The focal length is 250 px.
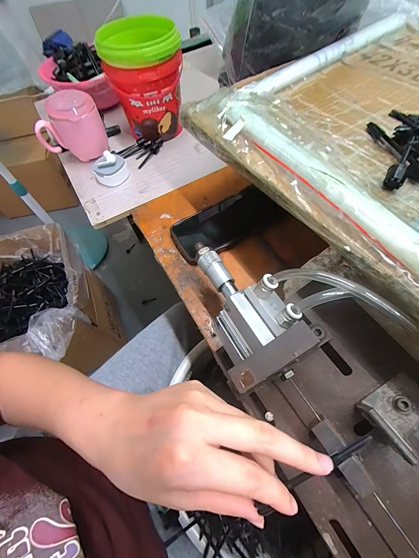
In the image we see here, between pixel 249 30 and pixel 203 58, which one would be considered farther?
pixel 203 58

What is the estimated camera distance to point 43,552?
187 millimetres

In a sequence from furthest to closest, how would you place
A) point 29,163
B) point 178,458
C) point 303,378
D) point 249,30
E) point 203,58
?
point 29,163
point 203,58
point 249,30
point 303,378
point 178,458

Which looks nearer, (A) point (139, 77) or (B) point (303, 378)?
(B) point (303, 378)

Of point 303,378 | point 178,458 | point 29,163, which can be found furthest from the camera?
point 29,163

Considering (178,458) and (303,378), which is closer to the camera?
(178,458)

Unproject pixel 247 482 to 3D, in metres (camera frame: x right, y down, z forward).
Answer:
(0.021, 0.114, 0.141)

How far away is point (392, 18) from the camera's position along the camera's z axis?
0.357m

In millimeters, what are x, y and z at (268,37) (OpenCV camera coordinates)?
(80, -327, 342)

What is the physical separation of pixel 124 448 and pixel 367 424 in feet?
0.632

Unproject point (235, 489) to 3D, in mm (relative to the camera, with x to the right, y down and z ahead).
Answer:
(14, 116, 139)

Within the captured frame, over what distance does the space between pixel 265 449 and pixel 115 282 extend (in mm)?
1154

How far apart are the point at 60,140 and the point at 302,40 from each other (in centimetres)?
42.4

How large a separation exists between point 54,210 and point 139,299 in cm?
83.1

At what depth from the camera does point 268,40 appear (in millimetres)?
346

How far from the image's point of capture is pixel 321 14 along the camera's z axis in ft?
1.027

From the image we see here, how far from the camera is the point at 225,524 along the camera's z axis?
0.330 metres

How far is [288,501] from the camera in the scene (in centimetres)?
15.4

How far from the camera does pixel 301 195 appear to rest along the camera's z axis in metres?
0.219

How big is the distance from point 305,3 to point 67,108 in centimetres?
36.7

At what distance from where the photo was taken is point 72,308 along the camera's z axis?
0.644 meters

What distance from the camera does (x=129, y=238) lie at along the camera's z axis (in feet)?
4.340

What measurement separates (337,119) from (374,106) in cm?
4.9
